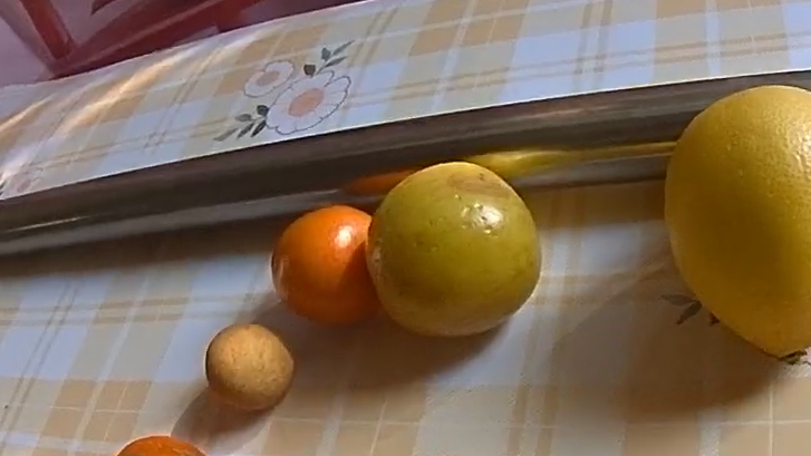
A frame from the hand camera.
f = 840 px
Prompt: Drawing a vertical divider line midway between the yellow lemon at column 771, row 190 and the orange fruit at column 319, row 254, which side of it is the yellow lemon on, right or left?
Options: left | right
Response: right

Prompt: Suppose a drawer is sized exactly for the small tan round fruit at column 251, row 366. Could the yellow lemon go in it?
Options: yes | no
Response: no

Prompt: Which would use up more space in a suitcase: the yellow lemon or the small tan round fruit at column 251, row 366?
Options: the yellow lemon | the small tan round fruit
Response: the yellow lemon

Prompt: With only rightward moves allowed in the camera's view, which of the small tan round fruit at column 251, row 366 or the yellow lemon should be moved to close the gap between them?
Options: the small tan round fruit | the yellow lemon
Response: the small tan round fruit

